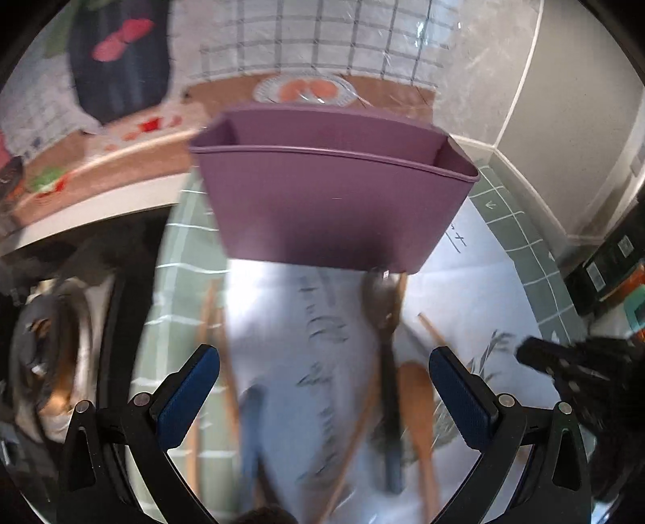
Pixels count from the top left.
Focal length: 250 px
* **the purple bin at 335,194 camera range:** 14.5 cm
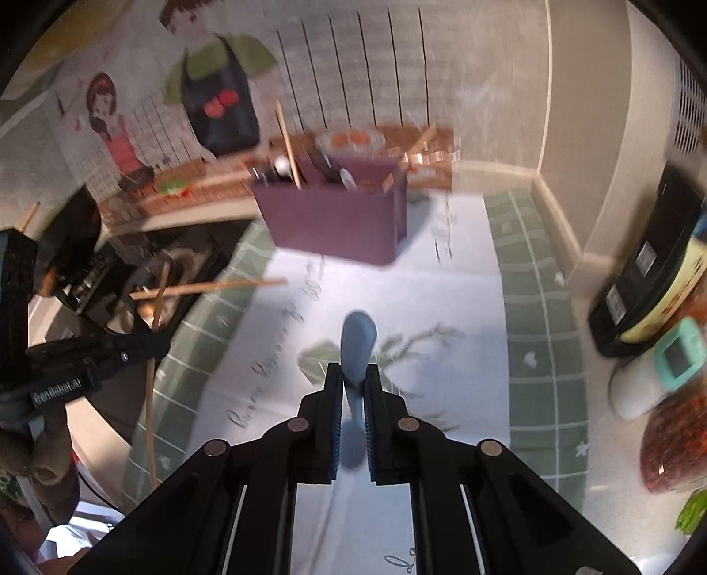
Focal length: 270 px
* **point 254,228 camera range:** 40.3 cm
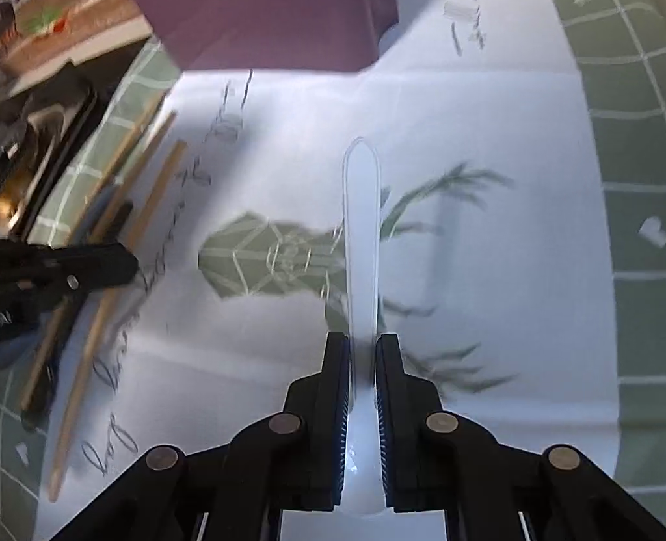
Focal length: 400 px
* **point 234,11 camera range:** 21.1 cm
